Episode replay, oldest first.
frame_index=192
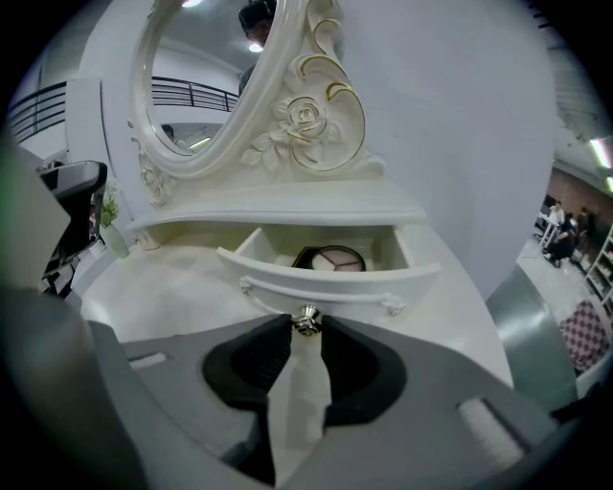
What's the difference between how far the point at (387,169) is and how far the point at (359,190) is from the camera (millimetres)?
50 mm
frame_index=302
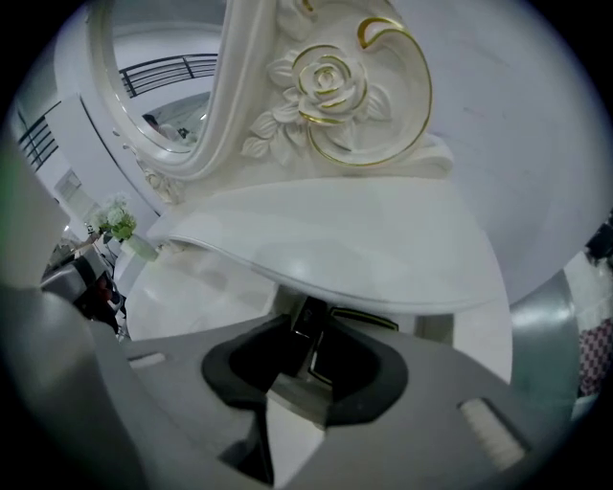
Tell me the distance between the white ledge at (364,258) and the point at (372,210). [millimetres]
51 mm
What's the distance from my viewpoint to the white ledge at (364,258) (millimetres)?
93 mm
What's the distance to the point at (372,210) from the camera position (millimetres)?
119 mm
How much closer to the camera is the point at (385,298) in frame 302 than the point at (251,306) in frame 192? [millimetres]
89 mm
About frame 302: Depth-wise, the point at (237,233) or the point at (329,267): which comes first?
the point at (329,267)
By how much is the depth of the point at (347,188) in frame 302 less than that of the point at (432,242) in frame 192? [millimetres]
72 mm
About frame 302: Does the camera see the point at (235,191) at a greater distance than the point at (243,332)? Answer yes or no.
yes
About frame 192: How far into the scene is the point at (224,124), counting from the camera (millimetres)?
191 mm
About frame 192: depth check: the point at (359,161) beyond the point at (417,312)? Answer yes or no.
yes
